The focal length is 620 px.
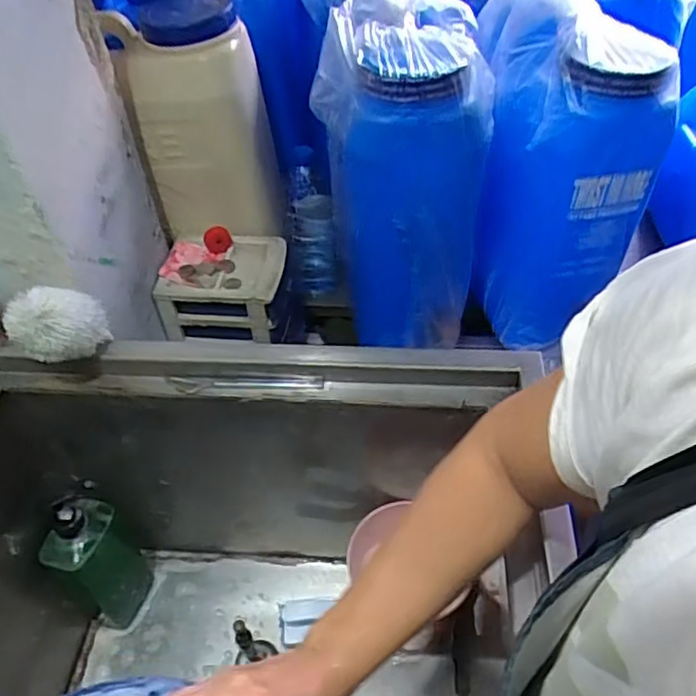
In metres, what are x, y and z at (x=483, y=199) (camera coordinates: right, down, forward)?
(0.166, -0.181, 0.761)

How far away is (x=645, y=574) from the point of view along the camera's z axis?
0.23 metres

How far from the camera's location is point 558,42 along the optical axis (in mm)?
687

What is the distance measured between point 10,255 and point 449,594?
20.12 inches

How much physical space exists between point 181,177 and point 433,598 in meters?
0.68

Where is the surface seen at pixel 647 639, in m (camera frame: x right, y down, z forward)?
(0.109, 0.106, 0.219)

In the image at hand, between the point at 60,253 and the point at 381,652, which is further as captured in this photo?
the point at 60,253

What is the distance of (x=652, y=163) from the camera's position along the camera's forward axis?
0.73 metres

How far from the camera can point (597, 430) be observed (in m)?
0.30

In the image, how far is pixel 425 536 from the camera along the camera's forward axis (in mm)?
435

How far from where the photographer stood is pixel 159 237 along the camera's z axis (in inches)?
34.36

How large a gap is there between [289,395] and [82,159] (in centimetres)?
33.2

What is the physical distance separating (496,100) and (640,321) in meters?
0.50

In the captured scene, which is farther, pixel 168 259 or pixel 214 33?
pixel 168 259

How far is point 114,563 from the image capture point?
2.627 feet

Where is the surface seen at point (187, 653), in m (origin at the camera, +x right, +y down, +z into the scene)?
(-0.216, 0.414, 0.838)

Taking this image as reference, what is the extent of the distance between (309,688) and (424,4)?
73.5cm

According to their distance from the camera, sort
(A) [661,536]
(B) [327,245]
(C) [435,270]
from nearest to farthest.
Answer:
1. (A) [661,536]
2. (C) [435,270]
3. (B) [327,245]

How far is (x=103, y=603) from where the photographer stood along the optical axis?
804 mm

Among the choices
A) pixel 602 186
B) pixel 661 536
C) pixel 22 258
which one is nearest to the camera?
pixel 661 536

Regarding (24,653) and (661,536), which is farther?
(24,653)

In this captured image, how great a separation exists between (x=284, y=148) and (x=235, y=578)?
0.62 m

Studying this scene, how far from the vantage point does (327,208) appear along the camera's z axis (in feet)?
3.22
